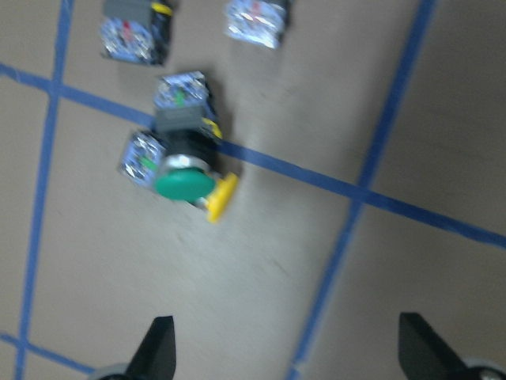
What is the green cap at pixel (183, 184)'s position relative to the fingertips, in the tool frame? A rough figure will do. Say it as you would aloud.
sixty-three millimetres to the left, fifty-two millimetres up and one hundred millimetres forward

